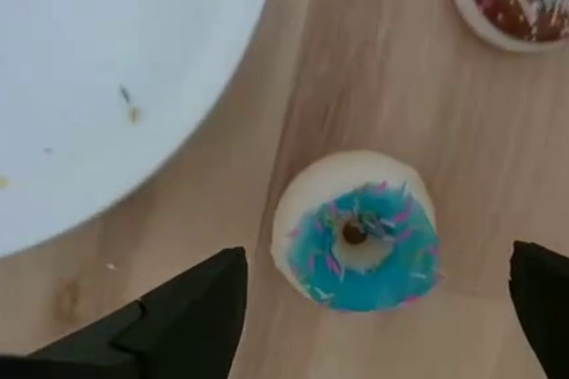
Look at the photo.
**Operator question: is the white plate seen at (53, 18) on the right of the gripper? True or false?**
false

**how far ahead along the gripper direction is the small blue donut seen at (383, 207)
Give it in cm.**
It's 1.6 centimeters.

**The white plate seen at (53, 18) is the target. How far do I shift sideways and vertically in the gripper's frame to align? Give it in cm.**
It's 8.3 centimeters to the left and 5.6 centimeters up.

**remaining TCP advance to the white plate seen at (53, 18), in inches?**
Still 0.8 inches.

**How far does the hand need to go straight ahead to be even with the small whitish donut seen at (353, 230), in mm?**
17 millimeters from the fingertips.

